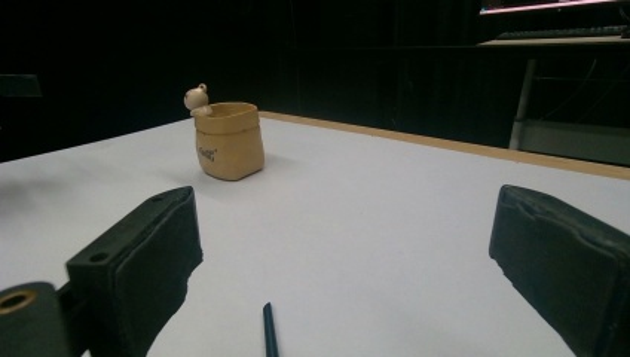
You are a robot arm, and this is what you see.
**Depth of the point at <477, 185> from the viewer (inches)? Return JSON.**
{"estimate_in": 13.3}

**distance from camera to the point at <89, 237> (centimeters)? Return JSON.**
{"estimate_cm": 28.4}

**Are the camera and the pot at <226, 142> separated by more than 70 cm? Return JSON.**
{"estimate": false}

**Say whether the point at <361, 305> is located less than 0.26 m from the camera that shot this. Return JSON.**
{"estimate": true}

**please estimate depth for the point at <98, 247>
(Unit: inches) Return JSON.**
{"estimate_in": 2.5}

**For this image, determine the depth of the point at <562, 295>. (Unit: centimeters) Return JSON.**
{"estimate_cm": 6.4}

